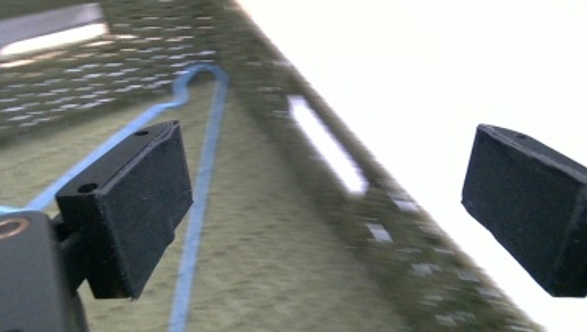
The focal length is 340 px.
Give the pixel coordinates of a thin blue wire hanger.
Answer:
(198, 198)

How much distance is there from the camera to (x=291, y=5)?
1.518ft

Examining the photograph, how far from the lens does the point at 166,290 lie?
9.15 inches

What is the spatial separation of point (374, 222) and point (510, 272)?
5.41 inches

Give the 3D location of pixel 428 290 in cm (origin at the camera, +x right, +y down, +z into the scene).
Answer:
(7.8, 7.2, 19.3)

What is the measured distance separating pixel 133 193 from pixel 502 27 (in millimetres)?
560

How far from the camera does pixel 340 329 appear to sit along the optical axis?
22.7cm

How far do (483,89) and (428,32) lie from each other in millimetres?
115

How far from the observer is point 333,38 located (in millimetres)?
424

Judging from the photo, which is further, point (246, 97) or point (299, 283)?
point (246, 97)

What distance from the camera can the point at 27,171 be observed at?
0.906 feet

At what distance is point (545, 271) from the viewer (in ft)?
0.233

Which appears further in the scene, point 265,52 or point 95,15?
point 95,15

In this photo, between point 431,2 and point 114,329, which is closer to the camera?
point 114,329

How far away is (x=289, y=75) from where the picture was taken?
220mm

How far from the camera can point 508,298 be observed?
0.463ft

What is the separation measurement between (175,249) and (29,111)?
6.85 inches

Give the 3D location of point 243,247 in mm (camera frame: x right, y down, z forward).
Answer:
(-37, 61, 256)
